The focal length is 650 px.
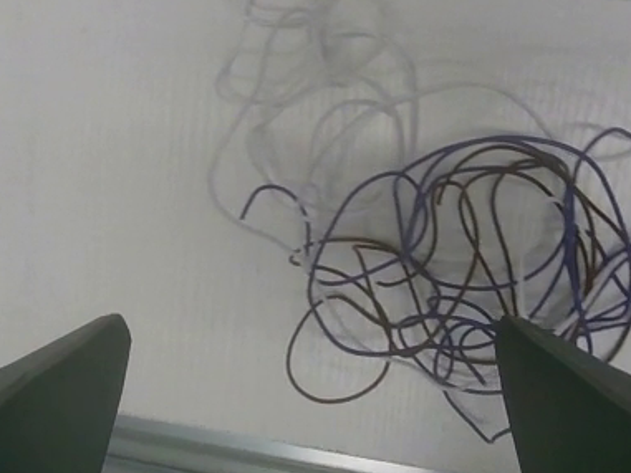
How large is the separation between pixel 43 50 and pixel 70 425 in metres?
0.248

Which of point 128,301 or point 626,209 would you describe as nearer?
point 626,209

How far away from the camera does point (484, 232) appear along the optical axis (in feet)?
0.926

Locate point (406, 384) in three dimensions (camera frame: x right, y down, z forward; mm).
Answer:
(43, 70, 302)

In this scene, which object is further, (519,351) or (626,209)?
(626,209)

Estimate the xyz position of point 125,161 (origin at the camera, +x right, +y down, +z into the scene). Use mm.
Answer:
(-93, -37, 311)

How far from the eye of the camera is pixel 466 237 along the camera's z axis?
28.4 centimetres

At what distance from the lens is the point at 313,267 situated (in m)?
0.301

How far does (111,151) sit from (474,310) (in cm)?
18.8

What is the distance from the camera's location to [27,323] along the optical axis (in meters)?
0.339

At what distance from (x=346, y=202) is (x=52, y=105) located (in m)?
0.153

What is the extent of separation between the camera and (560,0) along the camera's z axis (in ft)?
0.861

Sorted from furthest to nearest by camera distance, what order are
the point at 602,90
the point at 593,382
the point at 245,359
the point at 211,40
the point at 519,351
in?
the point at 245,359 → the point at 211,40 → the point at 602,90 → the point at 519,351 → the point at 593,382

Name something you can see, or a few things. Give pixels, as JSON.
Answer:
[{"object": "cables", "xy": [509, 265]}]

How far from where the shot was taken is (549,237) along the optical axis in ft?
0.908

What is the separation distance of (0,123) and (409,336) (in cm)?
22.9

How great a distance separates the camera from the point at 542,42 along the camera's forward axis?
266 mm

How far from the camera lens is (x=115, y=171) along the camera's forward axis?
0.313 meters
